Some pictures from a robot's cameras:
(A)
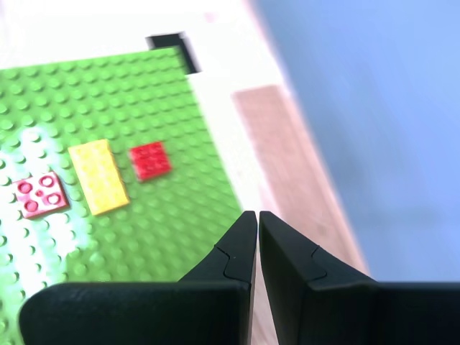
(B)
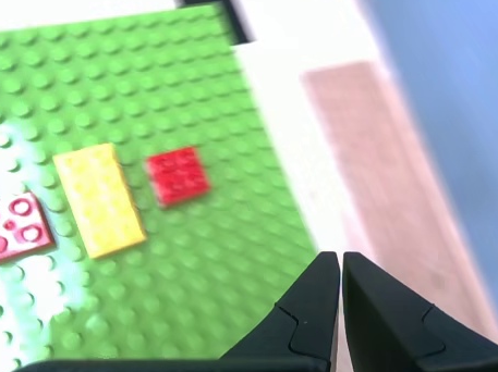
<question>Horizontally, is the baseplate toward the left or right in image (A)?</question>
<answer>left</answer>
